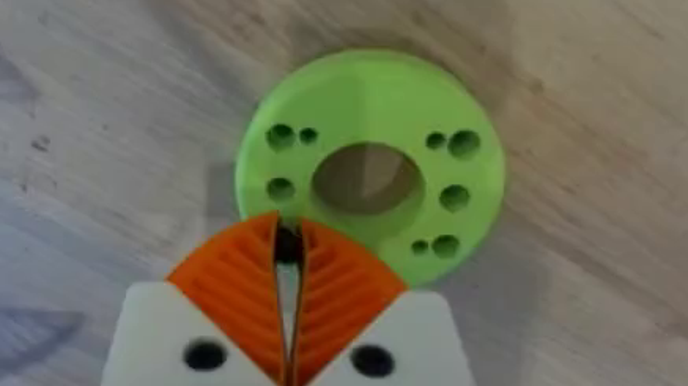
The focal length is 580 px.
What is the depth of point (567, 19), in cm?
17.8
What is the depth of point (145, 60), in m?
0.196
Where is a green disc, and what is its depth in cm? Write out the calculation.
Position in the image: (367, 95)
Opposite edges: (258, 108), (500, 206)
Apparent size = sqrt((500 - 258)^2 + (206 - 108)^2) = 261 px
Real size ≈ 8.5 cm
Distance = focal length * real size / apparent size = 580 * 8.5 / 261 = 18.9 cm
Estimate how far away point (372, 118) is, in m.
0.179
